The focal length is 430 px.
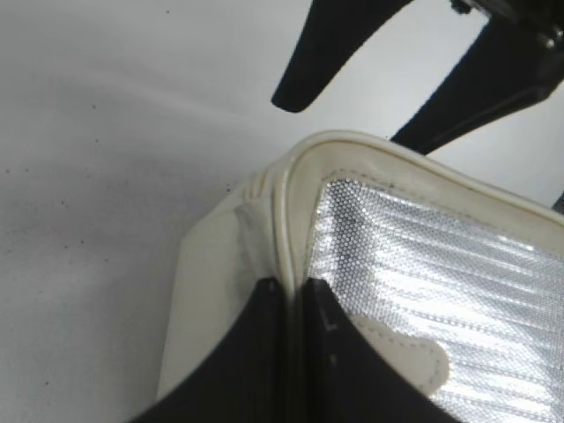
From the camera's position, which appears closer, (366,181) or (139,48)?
(366,181)

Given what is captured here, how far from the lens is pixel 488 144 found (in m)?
0.336

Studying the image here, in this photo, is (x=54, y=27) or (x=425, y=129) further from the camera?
(x=54, y=27)

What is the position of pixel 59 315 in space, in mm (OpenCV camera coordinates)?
(-122, 65, 240)

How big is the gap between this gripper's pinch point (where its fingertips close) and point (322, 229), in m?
0.027

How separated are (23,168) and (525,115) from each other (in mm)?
358

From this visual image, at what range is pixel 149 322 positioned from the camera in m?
0.251

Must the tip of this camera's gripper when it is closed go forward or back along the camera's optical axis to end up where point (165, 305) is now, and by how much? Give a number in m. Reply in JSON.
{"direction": "forward", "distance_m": 0.134}

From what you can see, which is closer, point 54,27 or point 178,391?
point 178,391

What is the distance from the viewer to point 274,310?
3.89 inches

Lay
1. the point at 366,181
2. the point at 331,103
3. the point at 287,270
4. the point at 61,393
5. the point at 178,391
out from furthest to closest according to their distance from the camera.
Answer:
1. the point at 331,103
2. the point at 61,393
3. the point at 366,181
4. the point at 287,270
5. the point at 178,391

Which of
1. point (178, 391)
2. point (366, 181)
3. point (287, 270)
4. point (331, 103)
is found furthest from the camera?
point (331, 103)

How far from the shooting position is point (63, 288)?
0.242 meters

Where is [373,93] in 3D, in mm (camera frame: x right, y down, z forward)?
(66, -74, 313)

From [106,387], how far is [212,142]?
0.504 feet

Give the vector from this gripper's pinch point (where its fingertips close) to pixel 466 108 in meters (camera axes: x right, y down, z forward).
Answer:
(0.061, -0.062, 0.030)

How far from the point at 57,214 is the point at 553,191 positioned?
0.356m

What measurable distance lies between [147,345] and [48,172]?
114 millimetres

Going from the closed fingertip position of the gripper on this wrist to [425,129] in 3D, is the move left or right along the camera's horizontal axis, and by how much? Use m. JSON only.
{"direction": "right", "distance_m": 0.051}

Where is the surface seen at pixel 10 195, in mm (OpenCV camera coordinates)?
(-150, -1, 242)

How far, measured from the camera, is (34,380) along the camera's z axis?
0.234 meters

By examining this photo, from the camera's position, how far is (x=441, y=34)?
337 mm

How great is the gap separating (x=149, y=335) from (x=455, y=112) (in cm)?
20.0

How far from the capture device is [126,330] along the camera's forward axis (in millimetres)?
247

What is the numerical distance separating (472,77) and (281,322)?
105 millimetres

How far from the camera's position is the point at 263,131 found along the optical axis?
28.6 cm

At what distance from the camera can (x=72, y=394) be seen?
0.777 feet
